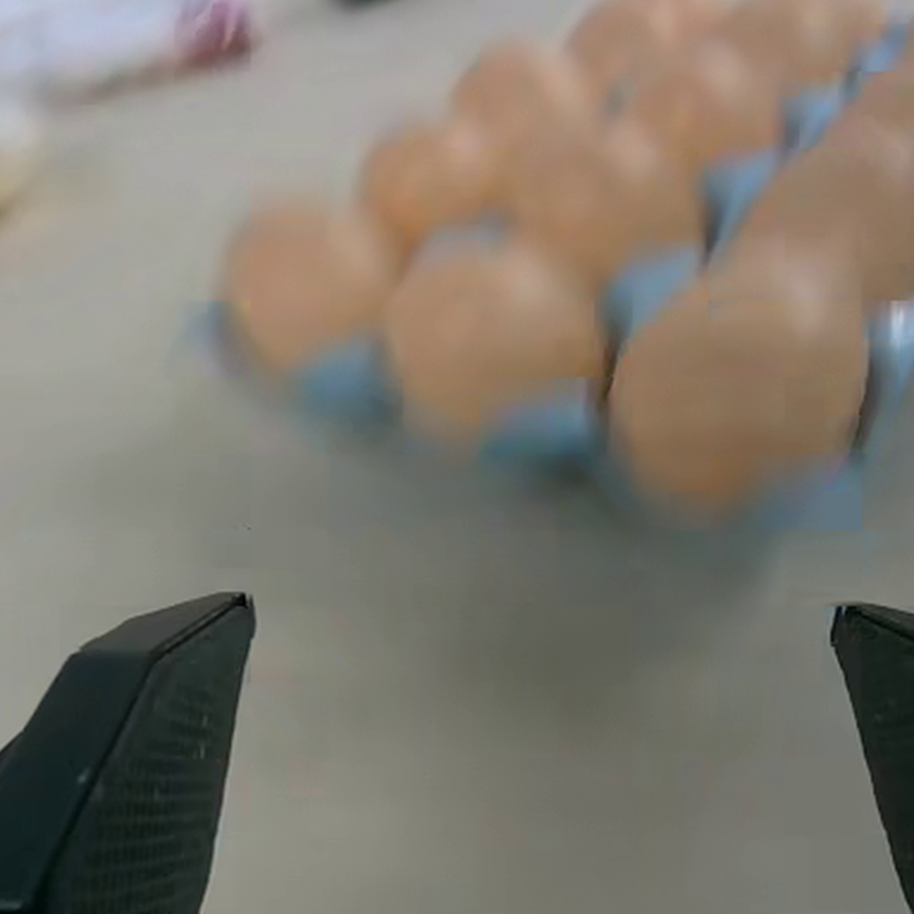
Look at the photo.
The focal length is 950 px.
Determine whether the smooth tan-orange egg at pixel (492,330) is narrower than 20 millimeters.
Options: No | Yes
No
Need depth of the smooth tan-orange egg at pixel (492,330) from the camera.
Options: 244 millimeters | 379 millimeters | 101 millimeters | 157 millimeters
157 millimeters
